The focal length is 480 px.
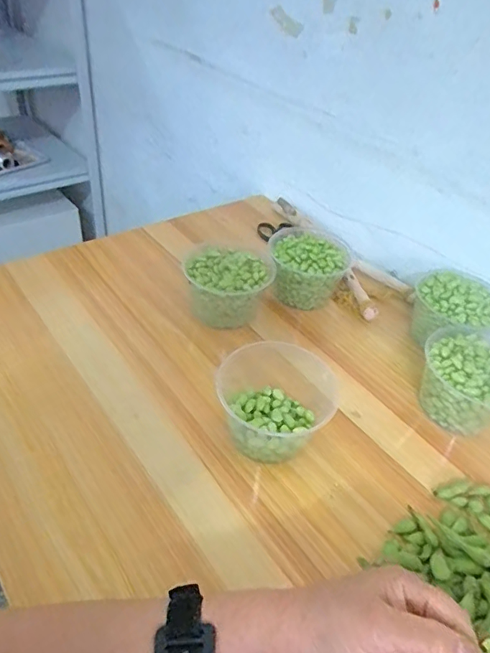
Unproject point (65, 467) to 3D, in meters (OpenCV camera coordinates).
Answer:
(-0.170, 0.133, 0.453)

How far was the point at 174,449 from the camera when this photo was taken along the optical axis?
0.47 m

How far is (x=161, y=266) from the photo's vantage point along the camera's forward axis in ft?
2.12

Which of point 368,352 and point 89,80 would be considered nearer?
point 368,352

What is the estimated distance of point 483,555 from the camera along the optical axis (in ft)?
1.29

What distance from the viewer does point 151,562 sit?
1.313 feet

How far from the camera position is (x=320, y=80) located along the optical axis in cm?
72.1

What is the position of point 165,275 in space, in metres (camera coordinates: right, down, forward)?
(-0.105, -0.067, 0.636)

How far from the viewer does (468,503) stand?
44.7 cm

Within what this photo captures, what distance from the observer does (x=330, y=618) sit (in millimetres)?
282

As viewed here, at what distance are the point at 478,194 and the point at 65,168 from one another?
1166 millimetres

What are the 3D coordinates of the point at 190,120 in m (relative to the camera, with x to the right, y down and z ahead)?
(-0.119, -0.454, 1.056)

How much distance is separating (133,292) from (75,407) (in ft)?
0.63

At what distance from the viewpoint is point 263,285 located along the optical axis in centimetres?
56.9

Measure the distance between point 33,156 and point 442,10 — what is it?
1.20 m

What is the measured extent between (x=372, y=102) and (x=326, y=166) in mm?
134

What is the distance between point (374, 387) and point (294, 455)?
18.4cm

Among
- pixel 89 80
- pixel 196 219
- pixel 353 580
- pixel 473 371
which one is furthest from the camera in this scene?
pixel 89 80

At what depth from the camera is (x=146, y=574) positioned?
39.4 centimetres

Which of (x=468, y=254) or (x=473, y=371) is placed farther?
(x=468, y=254)

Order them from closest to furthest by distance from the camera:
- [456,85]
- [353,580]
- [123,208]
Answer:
[353,580]
[456,85]
[123,208]

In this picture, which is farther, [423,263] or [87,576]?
[423,263]

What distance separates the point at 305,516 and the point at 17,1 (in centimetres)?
164.0
